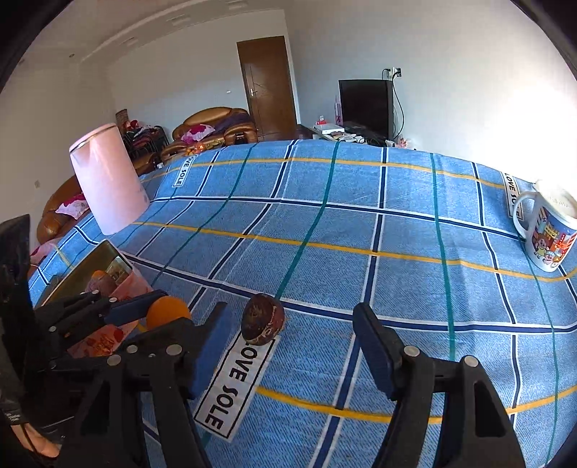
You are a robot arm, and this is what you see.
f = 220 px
<question>Guess how far the blue plaid cloth near [361, 223] is from the lens. In metres, please. Answer in JSON.</question>
<answer>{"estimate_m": 0.259}</answer>
<question>Now determine: the brown fruit near [262, 319] or the tall pink container near [108, 180], which is farther from the camera? Answer in JSON.</question>
<answer>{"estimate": "tall pink container"}</answer>
<question>Depth of the point at [203, 167] from the viewer (metres)? Answer in JSON.</question>
<answer>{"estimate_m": 0.397}</answer>
<question>In terms of depth, which comes first from the camera: the point at [441, 365] or the point at [261, 290]? Answer in JSON.</question>
<answer>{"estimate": "point at [441, 365]"}</answer>
<question>Camera-to-point at [209, 190] range (metres)? Answer in JSON.</question>
<answer>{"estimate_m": 0.371}</answer>
<question>Give me the range from the camera to the point at [374, 252]. In metres, please. Answer in JSON.</question>
<answer>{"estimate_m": 0.221}</answer>
<question>camera to the point at [364, 395] distance pls
In metres, please. Answer in JSON.</question>
<answer>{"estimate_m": 0.120}</answer>
